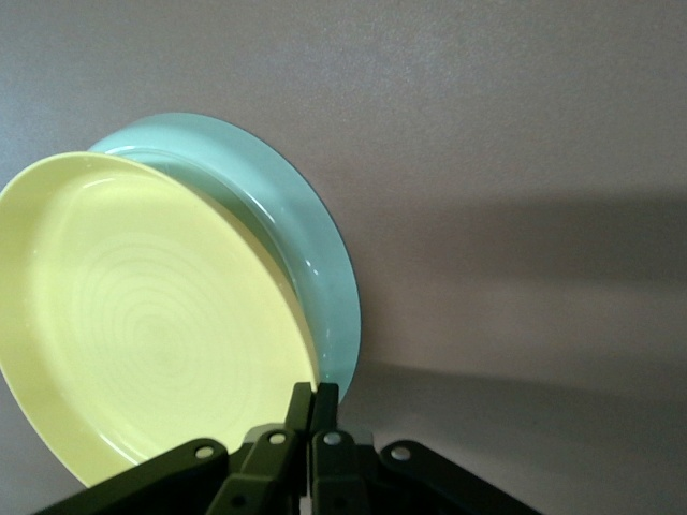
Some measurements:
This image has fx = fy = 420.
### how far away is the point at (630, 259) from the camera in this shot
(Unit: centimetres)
13.9 centimetres

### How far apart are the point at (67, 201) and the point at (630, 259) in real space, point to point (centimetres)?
22.4 centimetres

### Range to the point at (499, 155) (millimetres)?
146 millimetres

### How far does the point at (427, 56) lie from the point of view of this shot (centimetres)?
14.6 centimetres

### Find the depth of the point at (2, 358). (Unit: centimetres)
20.0 centimetres

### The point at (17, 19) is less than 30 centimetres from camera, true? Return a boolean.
true

